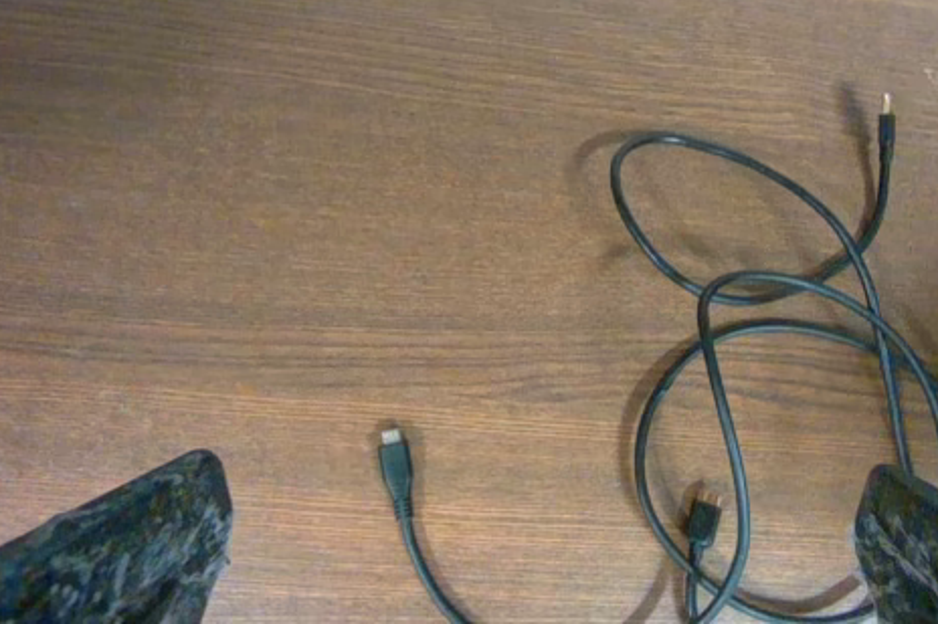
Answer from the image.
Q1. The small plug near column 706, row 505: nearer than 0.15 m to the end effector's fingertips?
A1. No.

